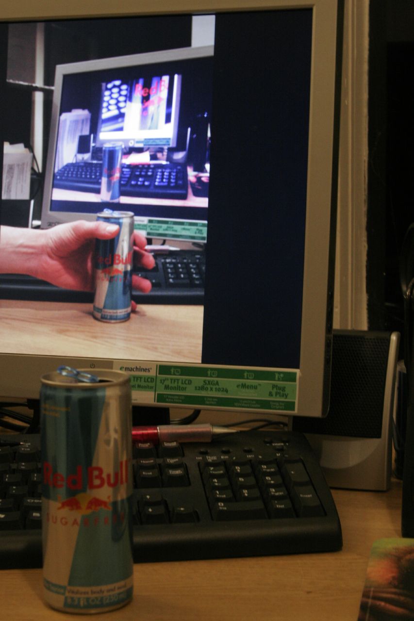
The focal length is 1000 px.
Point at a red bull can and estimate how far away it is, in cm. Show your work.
Location: (87, 490)
Edge pixels: (85, 370), (89, 611)
Apparent size = √((89 - 85)² + (611 - 370)²) = 241 px
Actual size ≈ 13.5 cm
Depth = focal length × actual size / apparent size = 1000 × 13.5 / 241 = 56.0 cm
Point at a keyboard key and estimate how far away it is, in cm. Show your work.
Location: (239, 510)
Edge pixels: (211, 512), (265, 510)
Apparent size = √((265 - 211)² + (512 - 510)²) = 54 px
Actual size ≈ 3.5 cm
Depth = focal length × actual size / apparent size = 1000 × 3.5 / 54 = 64.8 cm
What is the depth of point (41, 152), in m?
0.778
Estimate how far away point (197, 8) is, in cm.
76.6
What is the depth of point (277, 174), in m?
0.754
